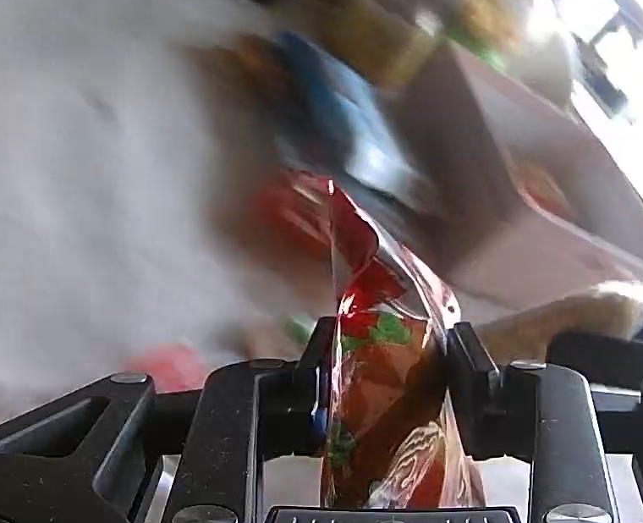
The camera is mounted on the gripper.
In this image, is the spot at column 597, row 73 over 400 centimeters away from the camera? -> nope
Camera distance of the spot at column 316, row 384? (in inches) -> The spot at column 316, row 384 sits about 4.4 inches away.
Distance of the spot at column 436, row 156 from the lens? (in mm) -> It's about 423 millimeters away.
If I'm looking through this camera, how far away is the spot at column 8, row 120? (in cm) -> Maybe 25.0 centimeters.
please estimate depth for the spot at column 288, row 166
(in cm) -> It's about 35.2 centimeters away.
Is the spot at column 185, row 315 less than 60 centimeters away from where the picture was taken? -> yep
